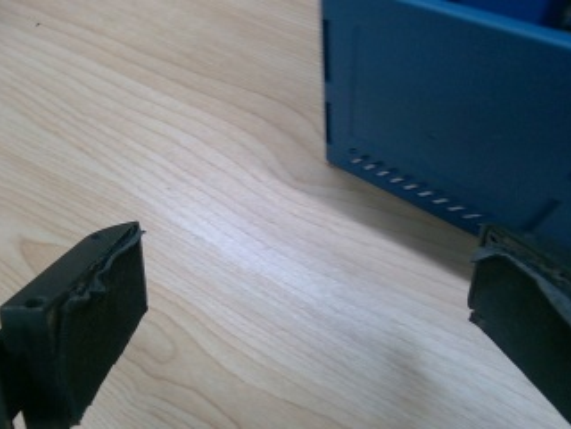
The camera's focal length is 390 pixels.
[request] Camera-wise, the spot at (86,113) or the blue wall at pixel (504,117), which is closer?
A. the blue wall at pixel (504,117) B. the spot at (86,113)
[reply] A
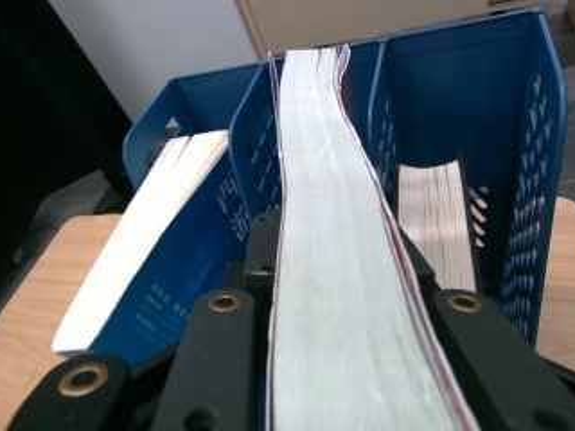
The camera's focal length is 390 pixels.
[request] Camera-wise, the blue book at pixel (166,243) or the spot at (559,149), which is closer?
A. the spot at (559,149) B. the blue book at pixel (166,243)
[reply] A
